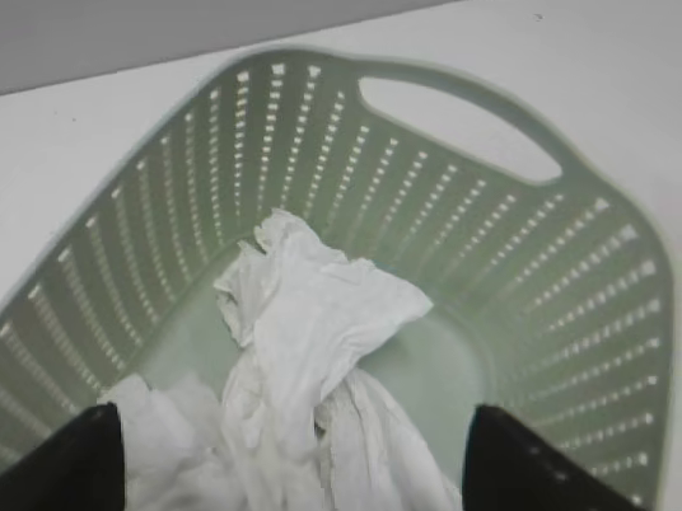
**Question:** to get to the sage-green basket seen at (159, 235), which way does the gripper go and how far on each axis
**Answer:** 0.046 m to the left, 0.013 m up, 0.110 m forward

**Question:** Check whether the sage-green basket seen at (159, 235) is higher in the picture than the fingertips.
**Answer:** yes

